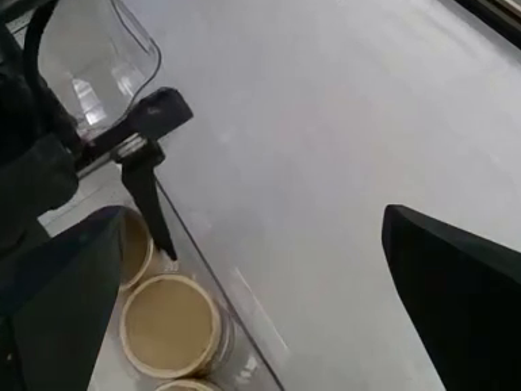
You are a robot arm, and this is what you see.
The gripper needs to line up with the tan tops seen at 172,318; what side-to-side move does that take? Report lengths in centimetres. Use signs: + is left. 3.6
Need the vertical delta between the gripper's pointing axis and the tan tops seen at 172,318 in tool coordinates. Report lengths in centimetres. Positive means down. 13.7
i need the depth for the tan tops seen at 172,318
Report lengths in centimetres. 27.0
